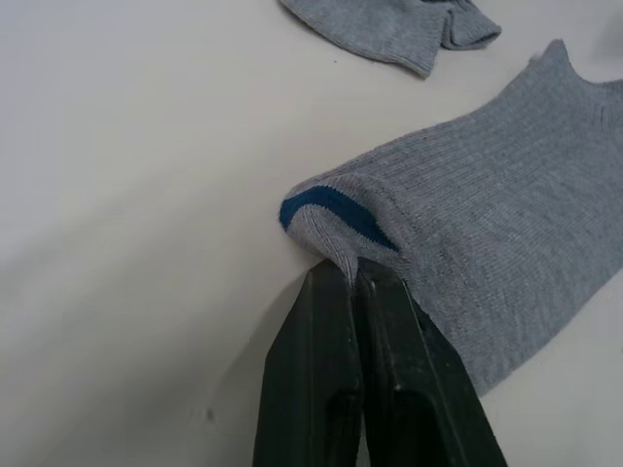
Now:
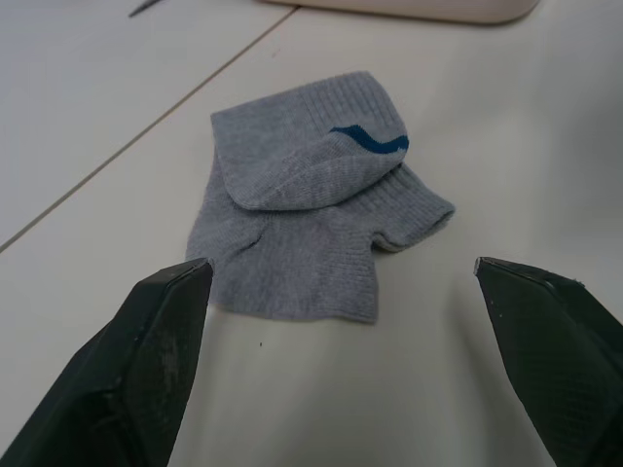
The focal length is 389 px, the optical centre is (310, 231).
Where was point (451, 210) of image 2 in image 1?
[498, 32]
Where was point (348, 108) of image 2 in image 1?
out of view
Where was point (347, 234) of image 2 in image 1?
[419, 14]
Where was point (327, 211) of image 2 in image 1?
out of view
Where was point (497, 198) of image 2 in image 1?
[528, 45]
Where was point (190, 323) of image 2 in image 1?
on the gripper
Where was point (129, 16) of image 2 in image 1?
out of view
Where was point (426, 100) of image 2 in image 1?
out of view
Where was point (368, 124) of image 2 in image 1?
out of view
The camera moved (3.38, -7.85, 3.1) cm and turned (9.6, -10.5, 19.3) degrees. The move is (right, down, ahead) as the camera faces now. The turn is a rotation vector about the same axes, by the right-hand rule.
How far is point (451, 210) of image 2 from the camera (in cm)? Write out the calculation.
Same point in image 1: (498, 32)
Lens distortion: small
With the camera's turn undone = (498, 32) rotated by (-9.6, 10.5, -19.3) degrees = (503, 32)
Disparity in y = 32 - 210 = -178 px
Pixels from centre = 32 - 231 = -199 px
Depth = (focal length * move down - pixels from centre * move ahead) / disparity = (389 * (-7.85) - (-199) * 3.1) / (-178) = (-3053.65 - (-616.9)) / (-178) = -2436.75 / (-178) = 13.7 cm
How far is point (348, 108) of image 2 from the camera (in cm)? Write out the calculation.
Same point in image 1: out of view, so can't triangulate
Depth ~ 17.3 cm
